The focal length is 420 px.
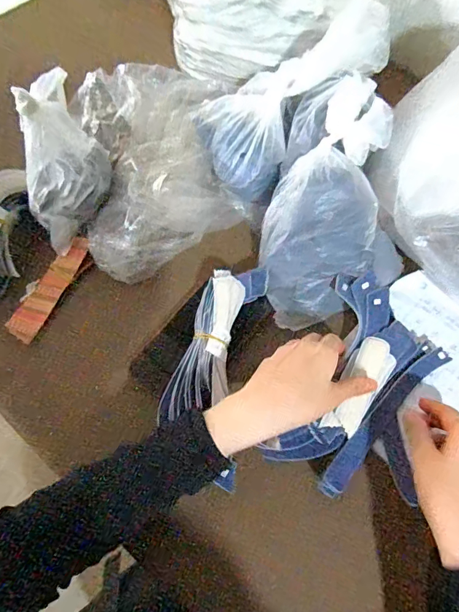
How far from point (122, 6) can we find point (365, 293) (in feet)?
2.004

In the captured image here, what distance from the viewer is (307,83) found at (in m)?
0.441

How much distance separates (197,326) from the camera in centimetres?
41.0

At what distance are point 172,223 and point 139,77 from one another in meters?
0.189

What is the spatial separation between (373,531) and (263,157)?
389 mm

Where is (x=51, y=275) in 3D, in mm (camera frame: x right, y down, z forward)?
(-192, -31, 468)

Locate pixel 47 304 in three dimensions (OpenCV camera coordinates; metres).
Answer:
(-0.193, 0.000, 0.459)

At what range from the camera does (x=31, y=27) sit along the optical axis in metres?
0.681

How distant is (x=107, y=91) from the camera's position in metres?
0.537

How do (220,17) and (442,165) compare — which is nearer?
(442,165)

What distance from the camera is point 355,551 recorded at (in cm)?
35.3

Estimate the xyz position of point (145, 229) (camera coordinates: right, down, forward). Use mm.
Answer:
(-85, -78, 444)

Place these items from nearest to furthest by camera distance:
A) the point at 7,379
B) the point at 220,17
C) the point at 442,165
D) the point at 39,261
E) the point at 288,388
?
the point at 288,388 < the point at 442,165 < the point at 7,379 < the point at 39,261 < the point at 220,17

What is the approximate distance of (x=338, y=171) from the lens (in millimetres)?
385

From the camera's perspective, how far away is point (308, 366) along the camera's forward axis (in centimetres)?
34.6

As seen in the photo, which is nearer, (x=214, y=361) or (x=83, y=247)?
(x=214, y=361)

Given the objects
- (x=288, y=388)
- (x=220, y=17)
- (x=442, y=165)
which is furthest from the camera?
(x=220, y=17)

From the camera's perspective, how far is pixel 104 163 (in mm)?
504

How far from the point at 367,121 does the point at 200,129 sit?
0.195 m

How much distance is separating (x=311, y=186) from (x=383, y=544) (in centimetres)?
33.2

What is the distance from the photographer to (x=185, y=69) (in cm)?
60.6

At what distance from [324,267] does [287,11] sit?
0.328 m
